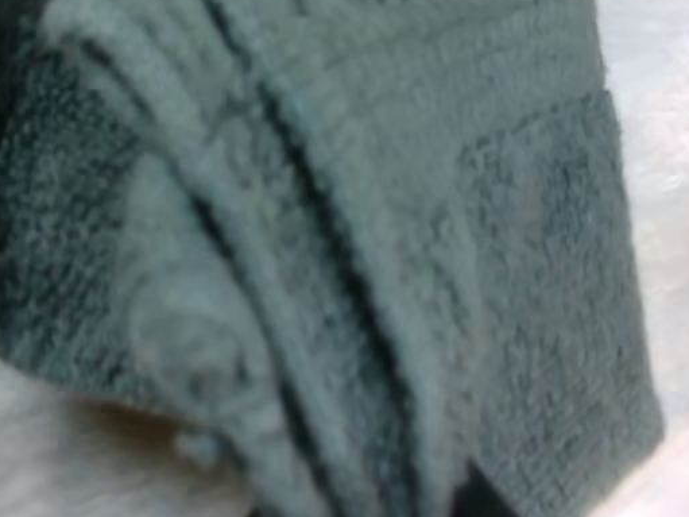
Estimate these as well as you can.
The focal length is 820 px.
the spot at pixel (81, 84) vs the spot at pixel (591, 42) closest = spot at pixel (81, 84)
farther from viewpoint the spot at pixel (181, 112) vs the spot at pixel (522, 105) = spot at pixel (522, 105)
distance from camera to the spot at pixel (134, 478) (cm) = 14
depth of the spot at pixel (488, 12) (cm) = 15
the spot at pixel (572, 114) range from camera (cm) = 17
